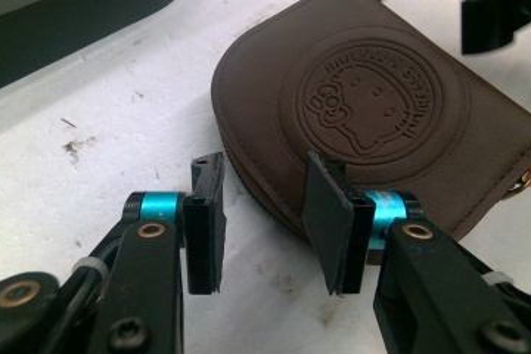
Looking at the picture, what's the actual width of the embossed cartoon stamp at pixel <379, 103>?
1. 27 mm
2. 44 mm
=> 2
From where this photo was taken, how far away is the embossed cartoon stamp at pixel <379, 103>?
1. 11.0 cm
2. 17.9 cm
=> 1
